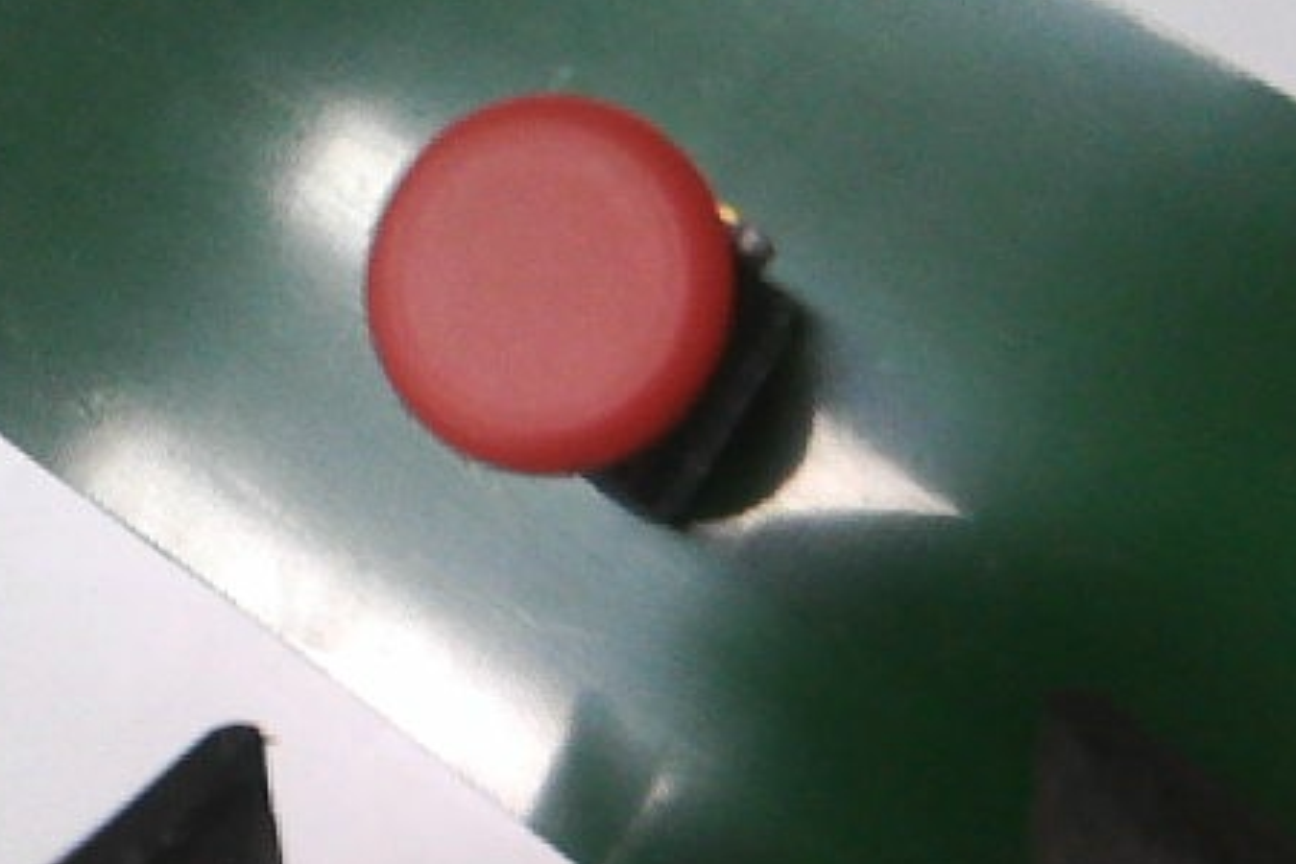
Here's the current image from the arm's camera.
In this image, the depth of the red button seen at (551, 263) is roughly 0.142 metres.
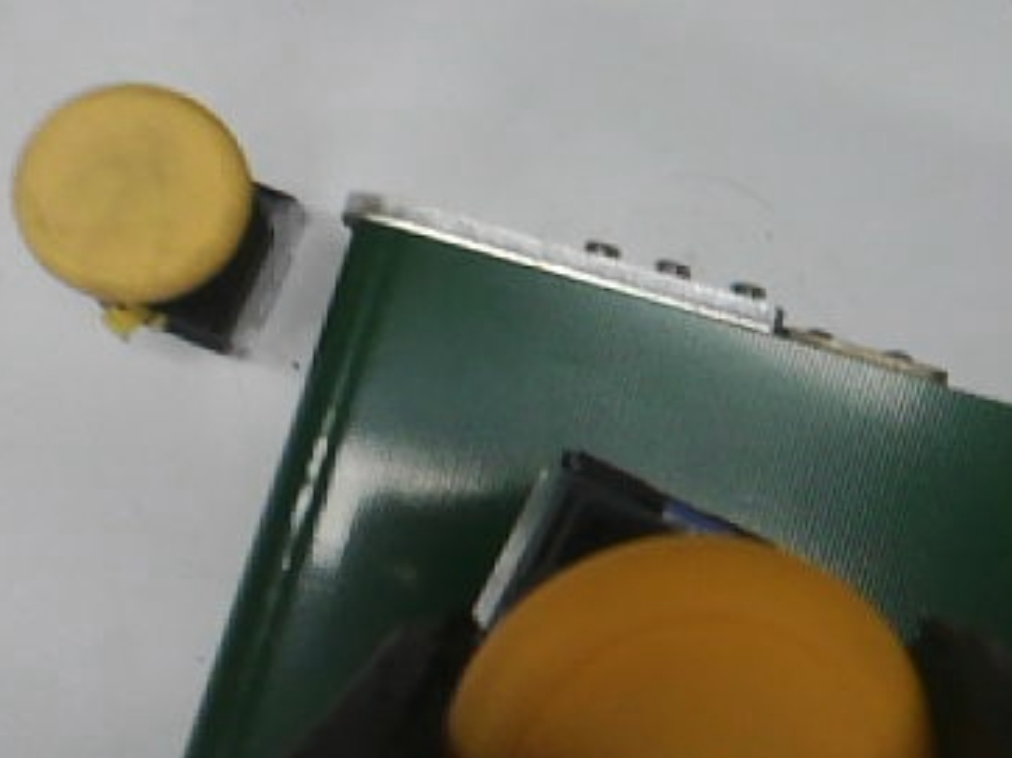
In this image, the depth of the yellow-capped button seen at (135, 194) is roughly 0.229 metres.
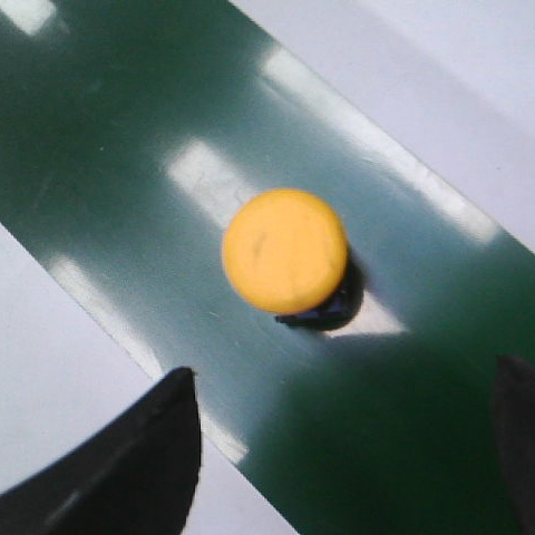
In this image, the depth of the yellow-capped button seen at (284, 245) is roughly 0.127 metres.
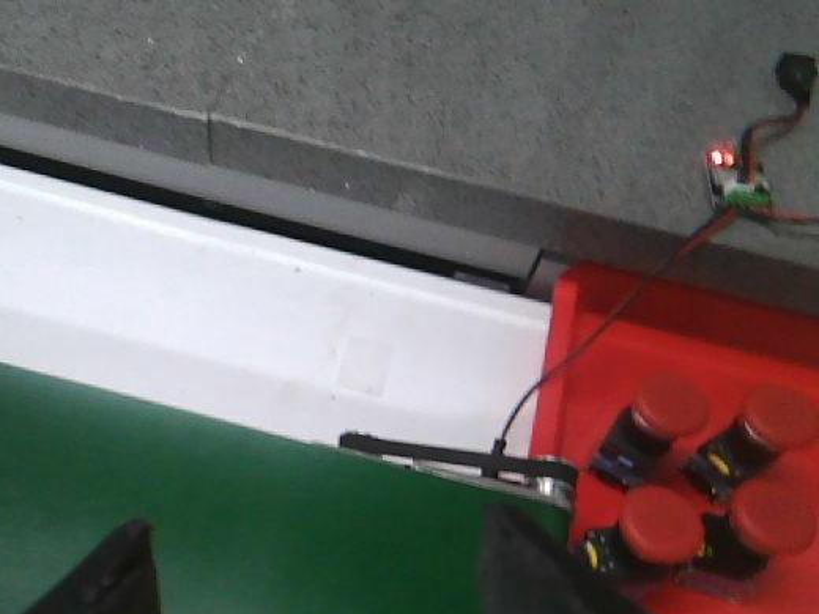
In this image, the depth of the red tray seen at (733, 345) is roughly 0.501 metres.
